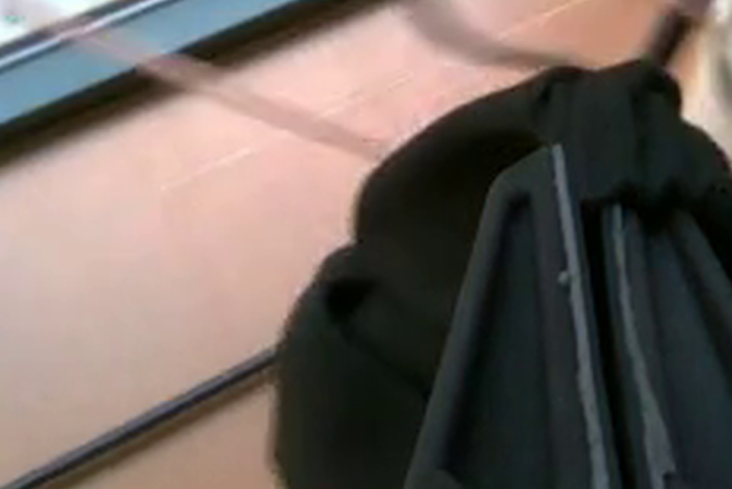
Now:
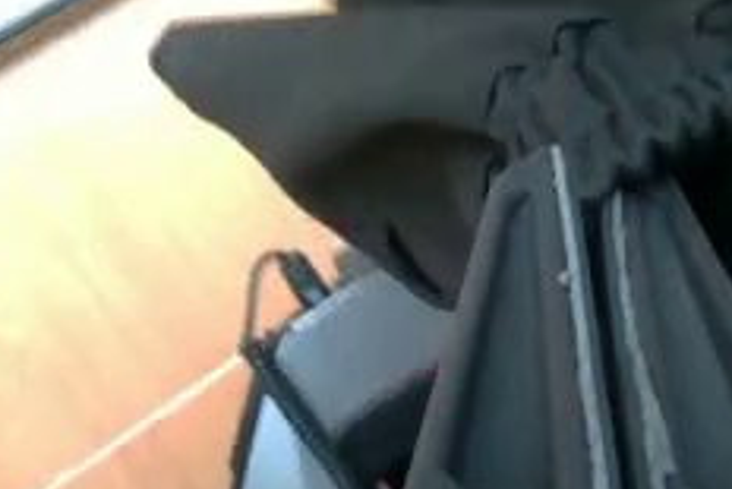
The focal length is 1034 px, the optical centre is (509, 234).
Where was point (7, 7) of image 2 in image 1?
out of view
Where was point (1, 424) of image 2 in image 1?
out of view
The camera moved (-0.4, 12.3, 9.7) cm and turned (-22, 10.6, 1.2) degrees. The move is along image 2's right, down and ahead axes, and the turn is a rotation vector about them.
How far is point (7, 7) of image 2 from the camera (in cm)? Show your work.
Match in image 1: out of view, so can't triangulate
Estimated depth ~ 116.3 cm
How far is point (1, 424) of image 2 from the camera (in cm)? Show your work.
Match in image 1: out of view, so can't triangulate
Estimated depth ~ 115.6 cm
